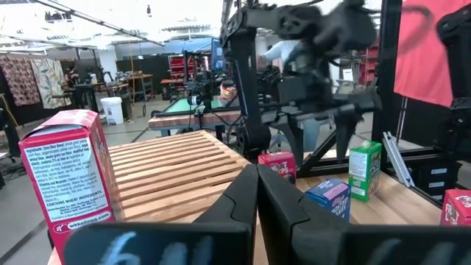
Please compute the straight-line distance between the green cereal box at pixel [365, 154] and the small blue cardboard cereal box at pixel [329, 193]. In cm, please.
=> approximately 20.8 cm
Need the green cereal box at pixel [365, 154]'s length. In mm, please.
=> approximately 133 mm
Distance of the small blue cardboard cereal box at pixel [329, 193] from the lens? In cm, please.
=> approximately 35.5 cm
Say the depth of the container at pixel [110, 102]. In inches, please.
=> approximately 179.4 in
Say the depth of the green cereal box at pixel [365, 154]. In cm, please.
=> approximately 50.6 cm
